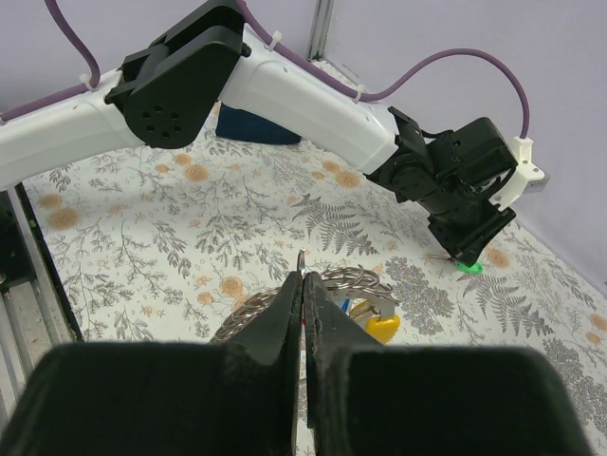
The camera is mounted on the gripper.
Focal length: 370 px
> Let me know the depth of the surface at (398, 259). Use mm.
Close to 583 mm.
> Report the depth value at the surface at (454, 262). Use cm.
The camera is 60 cm from the surface at (454, 262).
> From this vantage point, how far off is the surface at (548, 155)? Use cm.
Estimated at 63 cm.
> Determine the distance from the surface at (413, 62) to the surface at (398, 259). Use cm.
Approximately 45 cm.
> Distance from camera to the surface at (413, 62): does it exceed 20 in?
yes
